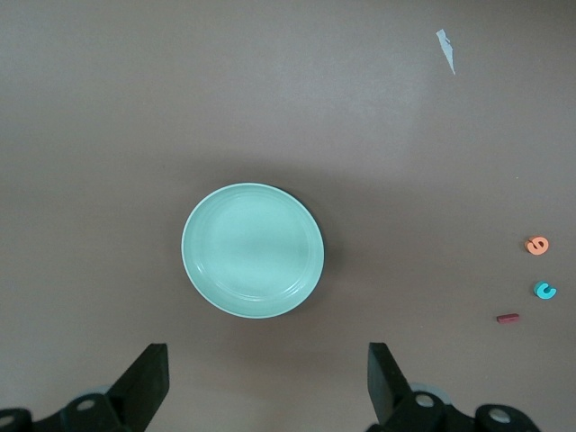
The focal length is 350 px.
**Question:** How far away does the green plate at pixel (254, 250) sit from the point where this was shot? Report lengths in cm. Number only.
**Answer:** 49.5

**Question:** How much is the distance from point (231, 232) to point (517, 347)? Report lengths in cm. Number only.
**Answer:** 45.5

**Question:** How far does the camera sit from point (406, 219)? Report lengths in cm. Number only.
**Answer:** 47.5

**Question:** Is point (197, 270) or point (256, 402) the nearer one?
**Answer:** point (197, 270)

**Question:** Estimate how far the green plate at pixel (254, 250) lies from point (561, 24) in the physical scene. Report lengths in cm. Number only.
**Answer:** 46.3

**Question:** In this picture, how far from the camera is point (517, 347)? Report lengths in cm. Number only.
**Answer:** 51.3

**Question:** What's the camera's distance to point (561, 24)? Report lengths in cm. Number only.
**Answer:** 40.2

**Question:** Where along the depth axis is point (231, 232), counting from the camera? Report lengths in cm. Number only.
**Answer:** 49.0

